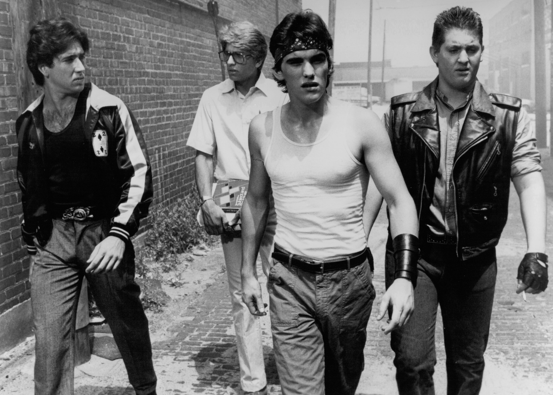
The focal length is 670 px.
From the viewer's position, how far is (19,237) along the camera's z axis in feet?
17.5

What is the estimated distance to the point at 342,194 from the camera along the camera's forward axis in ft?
9.53

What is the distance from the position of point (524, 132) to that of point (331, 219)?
3.79ft

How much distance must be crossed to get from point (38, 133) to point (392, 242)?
1.89 metres

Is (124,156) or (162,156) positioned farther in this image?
(162,156)

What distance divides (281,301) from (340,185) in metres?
0.57

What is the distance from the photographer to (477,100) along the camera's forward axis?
3.32 meters

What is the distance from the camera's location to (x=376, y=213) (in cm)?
338

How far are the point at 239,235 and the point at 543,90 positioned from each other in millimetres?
19575

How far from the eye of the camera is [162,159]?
8898 mm

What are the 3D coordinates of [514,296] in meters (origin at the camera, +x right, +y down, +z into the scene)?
(2.32, 0.96, 6.51)

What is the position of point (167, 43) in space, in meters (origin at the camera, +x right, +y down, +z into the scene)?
(-1.49, -2.11, 9.14)

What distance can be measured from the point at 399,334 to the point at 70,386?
67.1 inches

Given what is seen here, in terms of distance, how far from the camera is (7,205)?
517cm

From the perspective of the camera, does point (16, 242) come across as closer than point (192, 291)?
Yes

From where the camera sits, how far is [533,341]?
5242 millimetres

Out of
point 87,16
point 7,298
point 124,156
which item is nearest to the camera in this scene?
point 124,156

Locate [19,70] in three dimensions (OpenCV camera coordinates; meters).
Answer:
(-1.98, -0.98, 5.14)

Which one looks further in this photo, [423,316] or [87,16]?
[87,16]

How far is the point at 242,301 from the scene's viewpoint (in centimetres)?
419

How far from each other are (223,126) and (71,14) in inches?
124

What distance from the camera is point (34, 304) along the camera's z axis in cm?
339

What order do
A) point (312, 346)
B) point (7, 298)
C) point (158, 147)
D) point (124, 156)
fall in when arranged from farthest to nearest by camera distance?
point (158, 147) → point (7, 298) → point (124, 156) → point (312, 346)
